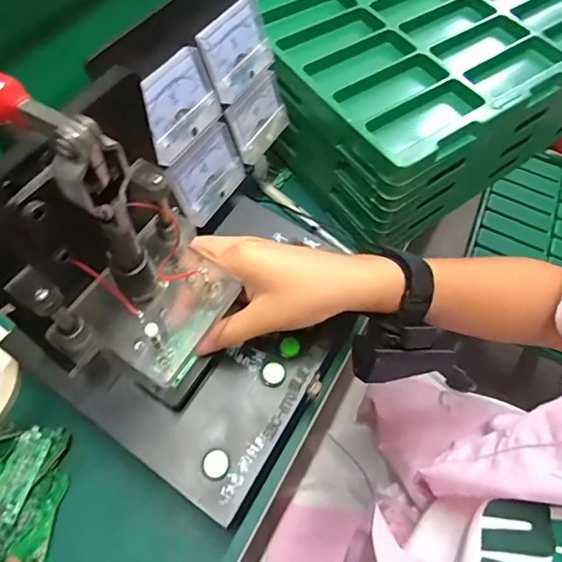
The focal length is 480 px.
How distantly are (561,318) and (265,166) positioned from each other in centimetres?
30.3

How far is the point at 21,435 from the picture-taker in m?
0.362

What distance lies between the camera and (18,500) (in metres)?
0.346

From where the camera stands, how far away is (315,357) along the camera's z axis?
14.59 inches

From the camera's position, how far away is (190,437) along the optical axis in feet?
1.109

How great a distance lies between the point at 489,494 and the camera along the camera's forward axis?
299mm

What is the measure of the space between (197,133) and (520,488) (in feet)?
0.967

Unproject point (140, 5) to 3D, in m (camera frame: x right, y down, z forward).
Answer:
(-0.176, -0.347, 0.549)

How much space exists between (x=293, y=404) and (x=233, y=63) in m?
0.260

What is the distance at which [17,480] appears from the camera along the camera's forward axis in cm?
35.0

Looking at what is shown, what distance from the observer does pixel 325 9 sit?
469 millimetres

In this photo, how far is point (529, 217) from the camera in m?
0.848

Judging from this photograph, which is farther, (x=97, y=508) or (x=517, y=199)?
(x=517, y=199)

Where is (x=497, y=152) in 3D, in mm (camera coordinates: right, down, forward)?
(211, -127, 458)

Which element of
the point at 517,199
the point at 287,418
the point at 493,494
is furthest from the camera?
the point at 517,199

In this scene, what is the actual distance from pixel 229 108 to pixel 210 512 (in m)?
0.285

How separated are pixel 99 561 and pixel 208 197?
26.8 centimetres

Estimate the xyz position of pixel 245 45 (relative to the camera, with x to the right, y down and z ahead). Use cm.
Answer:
(-2.9, -18.9, 35.7)

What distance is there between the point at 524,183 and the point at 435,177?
566 mm

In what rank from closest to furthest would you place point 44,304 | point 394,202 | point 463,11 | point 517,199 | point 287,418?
point 44,304
point 287,418
point 394,202
point 463,11
point 517,199

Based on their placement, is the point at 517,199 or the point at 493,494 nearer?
the point at 493,494

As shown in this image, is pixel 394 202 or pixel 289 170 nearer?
pixel 394 202

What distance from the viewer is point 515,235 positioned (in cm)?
82.6
